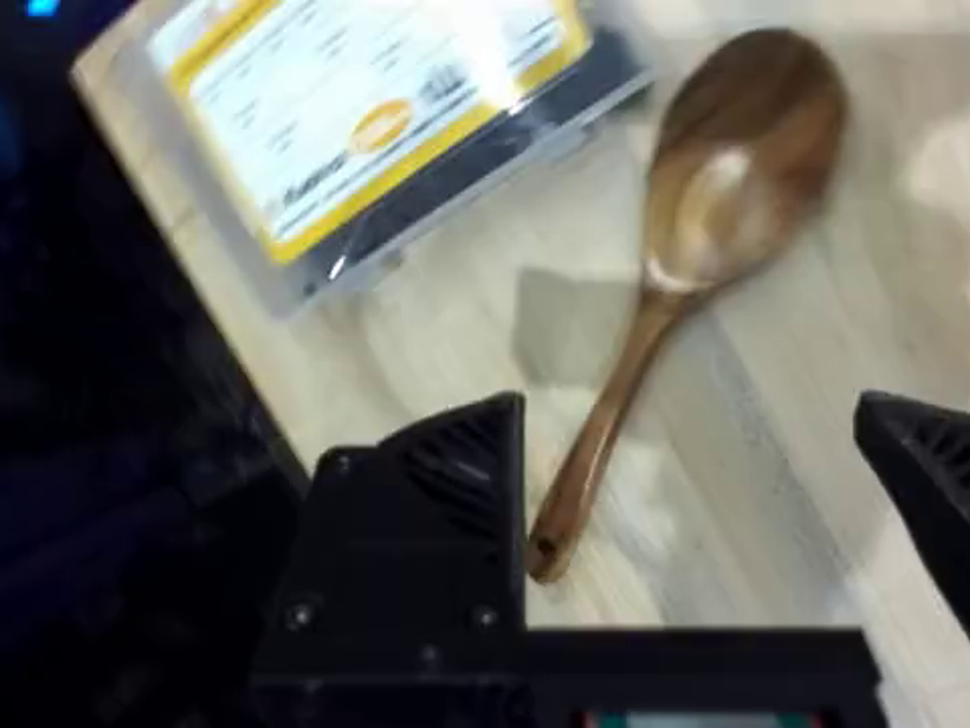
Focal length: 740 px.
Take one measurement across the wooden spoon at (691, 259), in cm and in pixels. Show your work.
True size ≈ 25.3 cm
Edge pixels: (533, 575), (802, 38)
Size in pixels = √((802 - 533)² + (575 - 38)²) = 601 px
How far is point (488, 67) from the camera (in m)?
0.287
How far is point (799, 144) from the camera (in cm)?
27.3
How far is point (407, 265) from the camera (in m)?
0.353
